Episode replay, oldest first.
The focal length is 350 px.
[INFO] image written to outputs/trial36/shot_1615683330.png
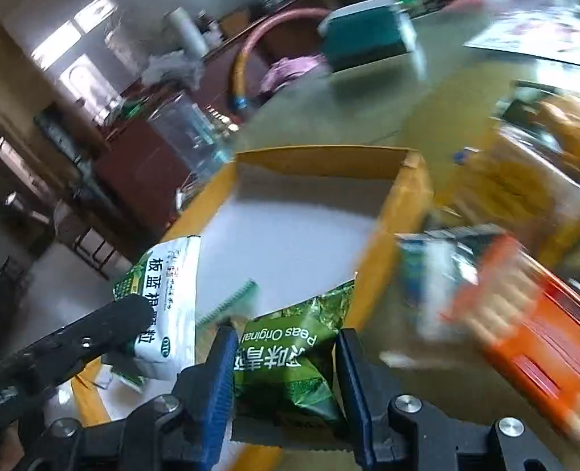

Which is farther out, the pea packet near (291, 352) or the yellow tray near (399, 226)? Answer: the yellow tray
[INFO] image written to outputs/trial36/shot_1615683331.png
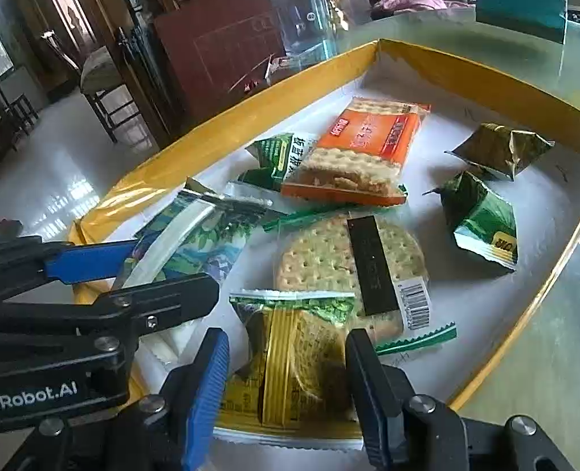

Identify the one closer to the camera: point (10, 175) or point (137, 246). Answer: point (137, 246)
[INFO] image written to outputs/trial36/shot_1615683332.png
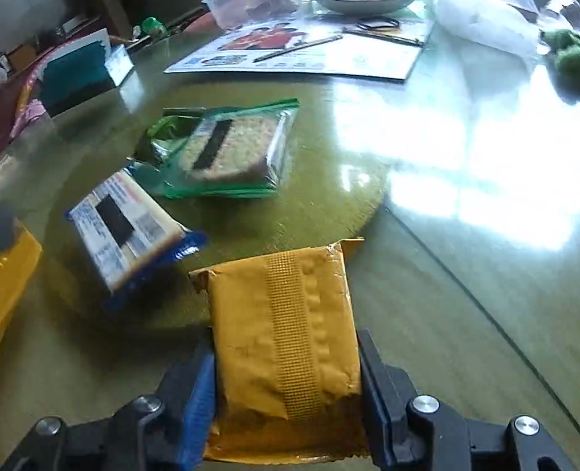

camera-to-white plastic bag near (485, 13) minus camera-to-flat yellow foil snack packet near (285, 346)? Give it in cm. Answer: 17.5cm
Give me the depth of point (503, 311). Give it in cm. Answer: 16.6cm
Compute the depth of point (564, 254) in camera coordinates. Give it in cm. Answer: 17.4cm
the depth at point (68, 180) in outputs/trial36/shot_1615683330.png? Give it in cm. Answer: 116.0cm
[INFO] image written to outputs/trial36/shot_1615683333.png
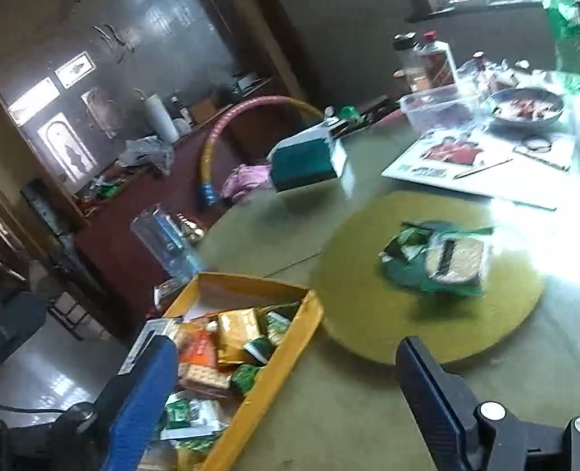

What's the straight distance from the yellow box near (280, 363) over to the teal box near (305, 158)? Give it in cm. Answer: 42.5cm
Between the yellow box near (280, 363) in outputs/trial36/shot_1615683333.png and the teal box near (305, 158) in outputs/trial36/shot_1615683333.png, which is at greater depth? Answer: the teal box
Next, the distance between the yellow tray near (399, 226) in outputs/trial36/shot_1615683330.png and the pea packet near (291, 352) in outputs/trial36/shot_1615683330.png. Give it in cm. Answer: 15.9cm
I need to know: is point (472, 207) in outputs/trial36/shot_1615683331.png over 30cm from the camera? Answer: no
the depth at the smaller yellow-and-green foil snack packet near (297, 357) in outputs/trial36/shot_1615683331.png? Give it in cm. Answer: 10.7cm
